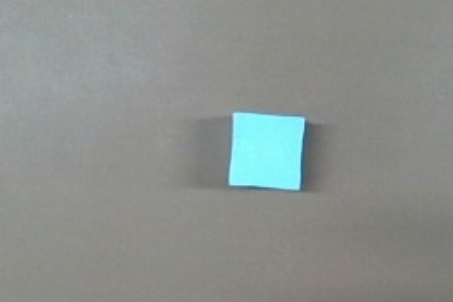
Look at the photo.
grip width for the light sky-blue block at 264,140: 6 cm
